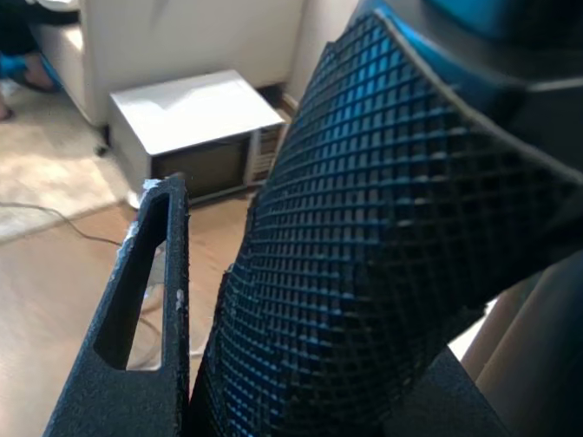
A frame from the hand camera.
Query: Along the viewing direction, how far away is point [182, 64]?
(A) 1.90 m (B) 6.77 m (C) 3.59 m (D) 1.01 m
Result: (A) 1.90 m
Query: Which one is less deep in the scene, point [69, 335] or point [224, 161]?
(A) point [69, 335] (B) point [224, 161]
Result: (A) point [69, 335]
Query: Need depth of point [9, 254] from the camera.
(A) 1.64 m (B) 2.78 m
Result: (A) 1.64 m
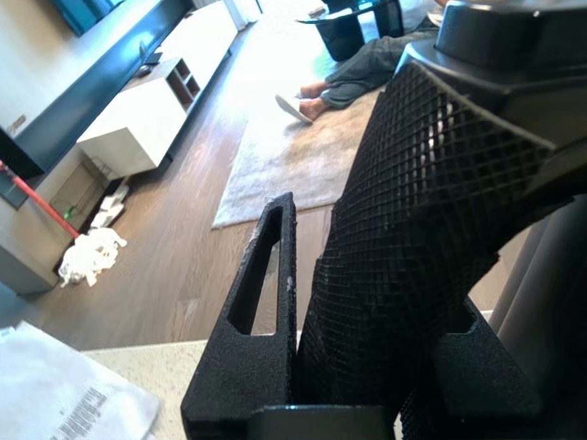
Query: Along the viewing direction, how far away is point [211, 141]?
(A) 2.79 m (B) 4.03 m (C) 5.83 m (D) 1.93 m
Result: (A) 2.79 m
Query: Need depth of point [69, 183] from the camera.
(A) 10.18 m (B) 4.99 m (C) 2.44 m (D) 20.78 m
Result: (C) 2.44 m
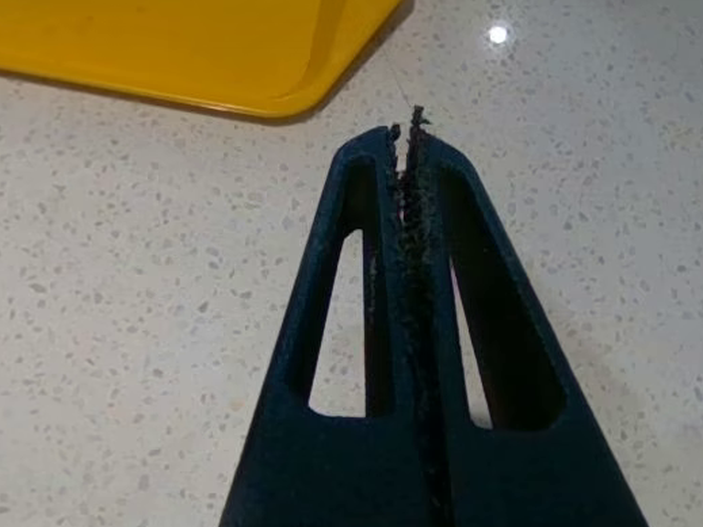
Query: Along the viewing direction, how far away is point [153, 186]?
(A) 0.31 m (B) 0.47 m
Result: (A) 0.31 m
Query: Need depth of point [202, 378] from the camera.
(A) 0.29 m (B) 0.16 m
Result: (A) 0.29 m
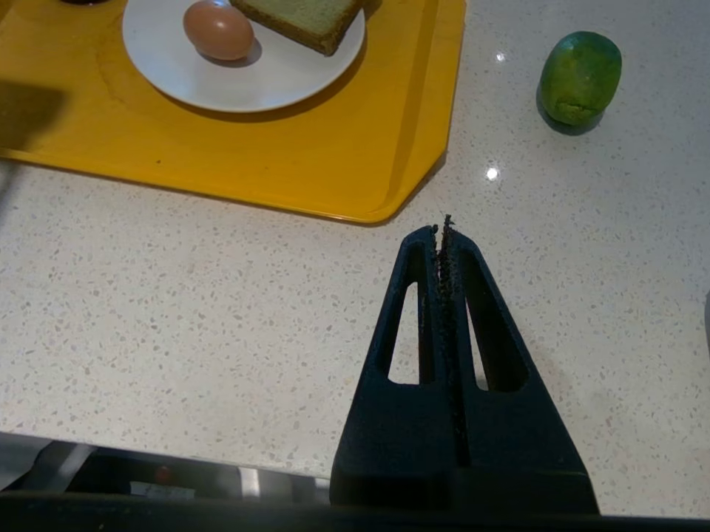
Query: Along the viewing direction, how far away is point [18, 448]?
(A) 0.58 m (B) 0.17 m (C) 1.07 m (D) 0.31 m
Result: (D) 0.31 m
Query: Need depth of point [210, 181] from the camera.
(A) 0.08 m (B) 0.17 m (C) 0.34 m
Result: (C) 0.34 m
